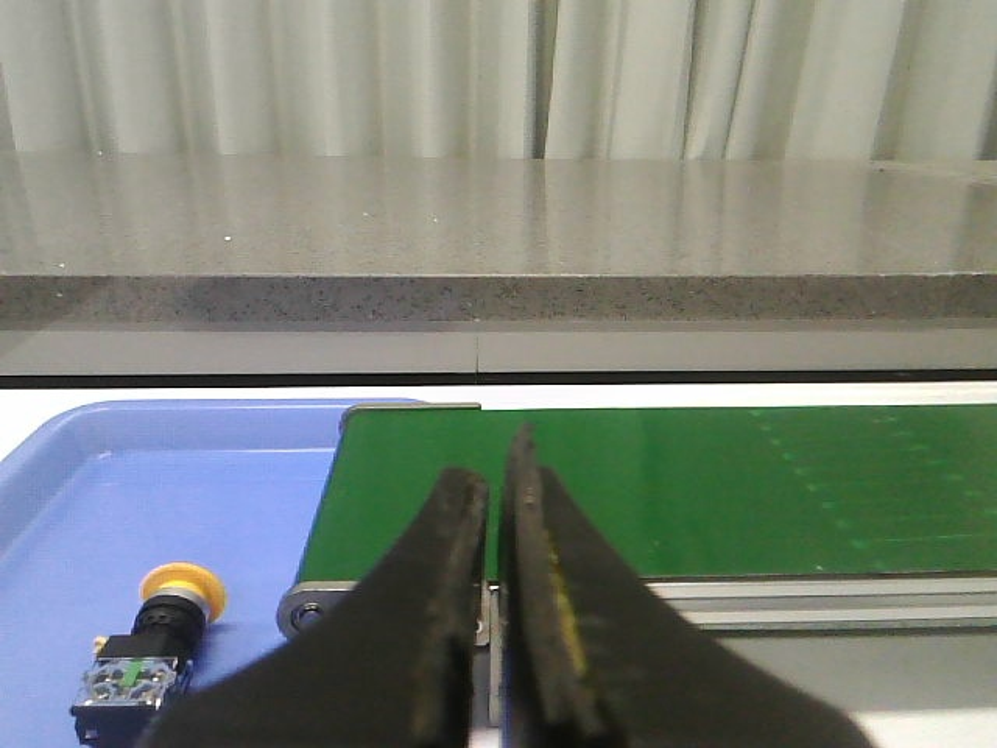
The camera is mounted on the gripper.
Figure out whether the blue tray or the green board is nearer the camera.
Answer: the green board
